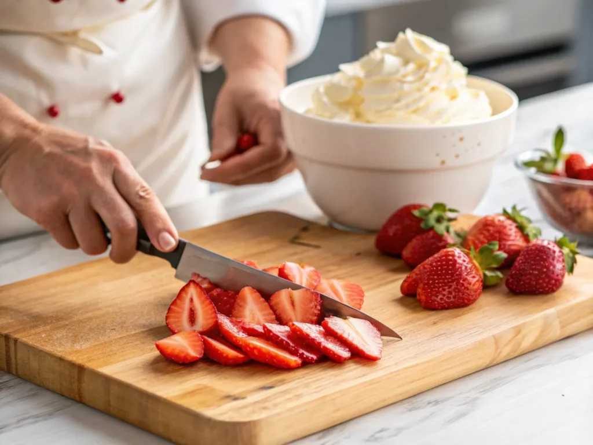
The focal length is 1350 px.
Between the strawberry slice @ <269, 353> and the white ceramic bowl @ <394, 157>, the greater distance from the camera belongs to the white ceramic bowl.
The whole strawberry @ <455, 276> lies at roughly 84.0 cm from the camera.
The vector from the whole strawberry @ <455, 276> to the pile of strawberry slices @ <268, 323> has a length of 12.6 cm.
Looking at the swirl of whipped cream @ <402, 86> and the pile of strawberry slices @ <268, 323>, the camera sits closer to the pile of strawberry slices.
Between pixel <4, 338> and pixel <424, 58>, the lens is nearest to pixel <4, 338>.
Seen from the camera, the kitchen knife @ <238, 276> lies at a depth of 84.4 cm.
The camera is separated from pixel <8, 145> by 88.3 cm.
